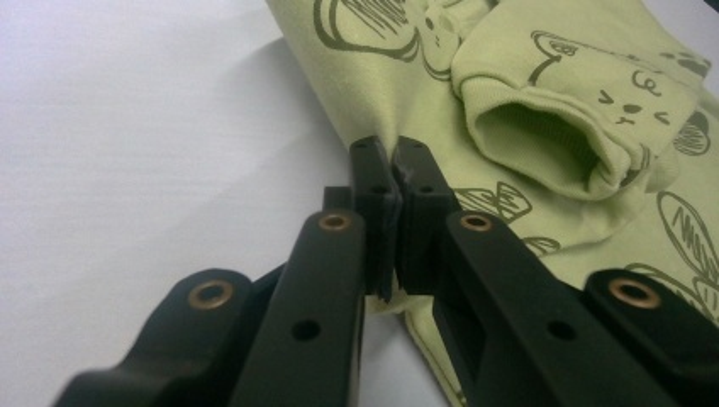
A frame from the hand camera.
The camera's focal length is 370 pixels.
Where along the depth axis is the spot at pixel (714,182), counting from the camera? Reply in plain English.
The camera is 19.0 cm from the spot at pixel (714,182).
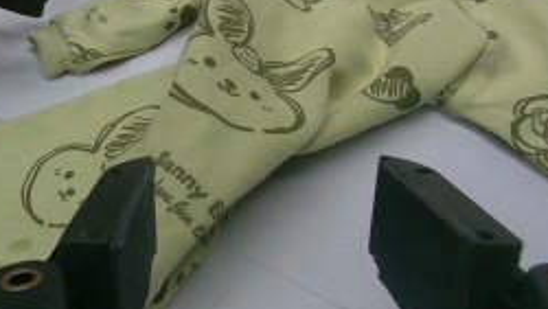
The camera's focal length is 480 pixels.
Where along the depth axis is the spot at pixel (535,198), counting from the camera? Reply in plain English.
The camera is 20.3 cm from the spot at pixel (535,198).
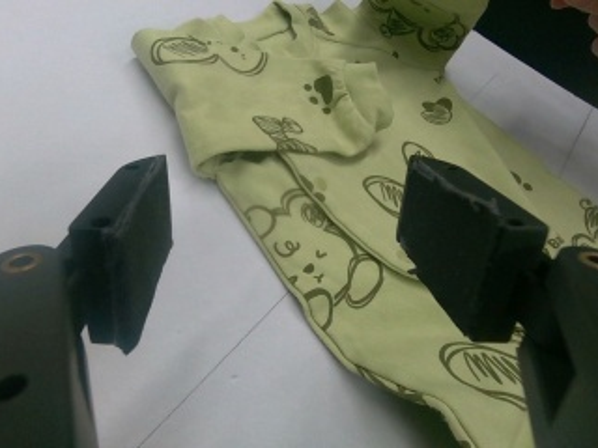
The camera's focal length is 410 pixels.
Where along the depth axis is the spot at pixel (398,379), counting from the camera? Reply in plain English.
The camera is 17.3 cm from the spot at pixel (398,379).
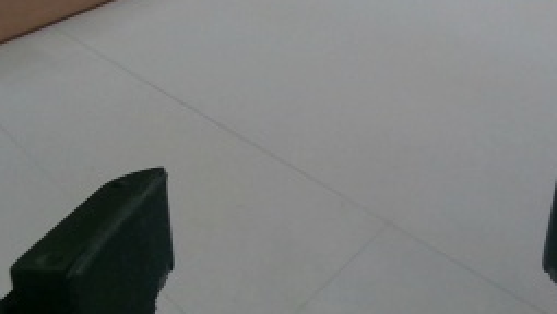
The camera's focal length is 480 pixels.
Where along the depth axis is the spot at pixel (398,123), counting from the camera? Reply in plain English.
The camera is 27.6 cm from the spot at pixel (398,123).
